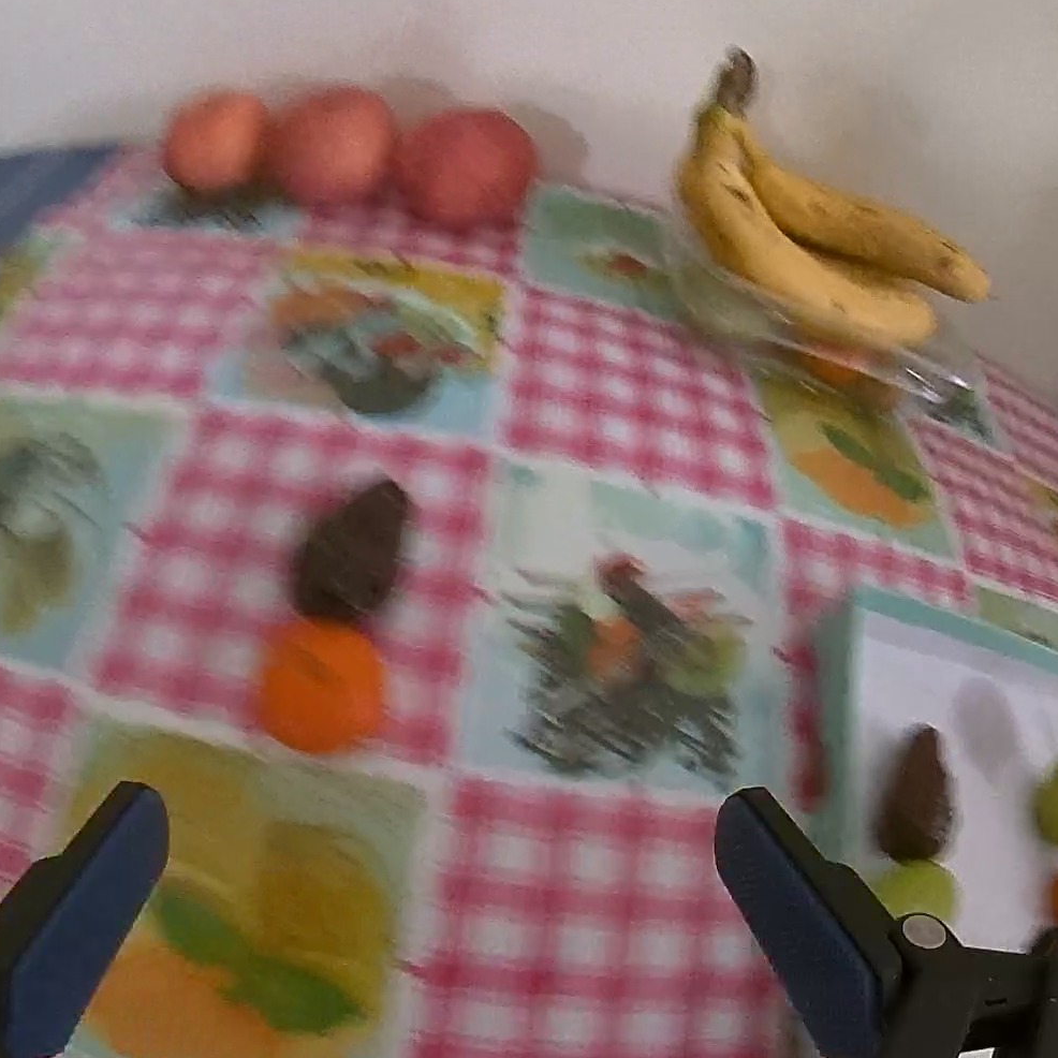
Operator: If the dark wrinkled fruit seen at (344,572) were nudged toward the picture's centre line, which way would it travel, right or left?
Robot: Right.
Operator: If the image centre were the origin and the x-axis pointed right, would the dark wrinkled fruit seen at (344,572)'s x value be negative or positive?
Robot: Negative.
